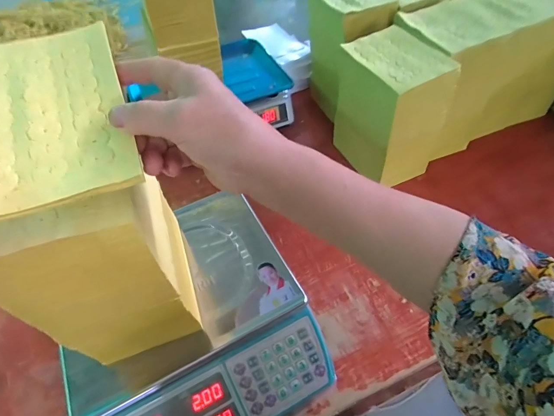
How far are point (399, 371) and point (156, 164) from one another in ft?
1.403

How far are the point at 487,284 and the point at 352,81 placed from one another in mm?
440

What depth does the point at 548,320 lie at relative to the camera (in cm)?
22.6

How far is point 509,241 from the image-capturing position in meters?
0.263

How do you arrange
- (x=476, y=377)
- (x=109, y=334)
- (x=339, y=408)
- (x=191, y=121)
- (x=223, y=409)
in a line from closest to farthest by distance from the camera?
(x=191, y=121), (x=476, y=377), (x=109, y=334), (x=223, y=409), (x=339, y=408)

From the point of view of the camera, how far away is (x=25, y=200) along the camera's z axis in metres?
0.220

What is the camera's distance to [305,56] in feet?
2.754

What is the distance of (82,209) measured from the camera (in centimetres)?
24.7

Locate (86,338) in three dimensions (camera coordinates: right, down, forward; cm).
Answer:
(-19.0, 12.9, 33.6)

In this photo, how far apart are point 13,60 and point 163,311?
25.2 cm

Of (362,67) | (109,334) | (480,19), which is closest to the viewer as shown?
(109,334)

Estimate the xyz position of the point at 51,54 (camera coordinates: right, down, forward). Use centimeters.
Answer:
(-18.4, -12.5, 27.5)

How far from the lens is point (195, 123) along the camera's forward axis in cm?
22.0

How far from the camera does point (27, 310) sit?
0.900 feet

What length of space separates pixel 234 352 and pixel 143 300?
157 mm

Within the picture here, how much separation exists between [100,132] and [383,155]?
47.6 centimetres

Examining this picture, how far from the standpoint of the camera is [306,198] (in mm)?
245

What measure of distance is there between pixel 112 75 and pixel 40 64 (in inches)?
2.35

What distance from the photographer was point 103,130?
0.817 ft

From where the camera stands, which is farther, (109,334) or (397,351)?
(397,351)

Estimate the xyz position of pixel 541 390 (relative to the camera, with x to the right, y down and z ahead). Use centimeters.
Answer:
(16.9, 11.7, 21.8)

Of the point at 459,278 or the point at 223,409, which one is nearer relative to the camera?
the point at 459,278
